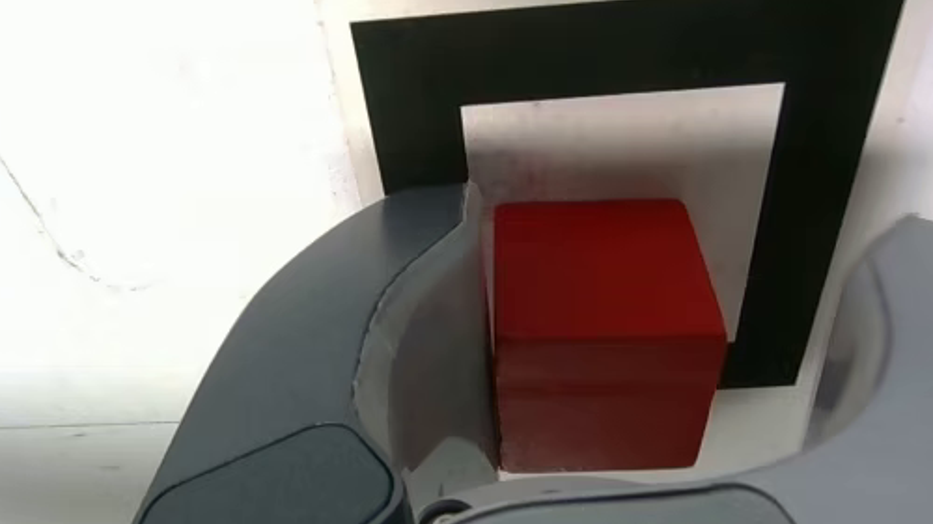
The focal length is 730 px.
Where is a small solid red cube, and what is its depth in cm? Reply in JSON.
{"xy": [609, 317], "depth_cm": 12.6}
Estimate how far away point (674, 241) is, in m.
0.14
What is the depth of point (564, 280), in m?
0.14
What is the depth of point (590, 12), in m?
0.13
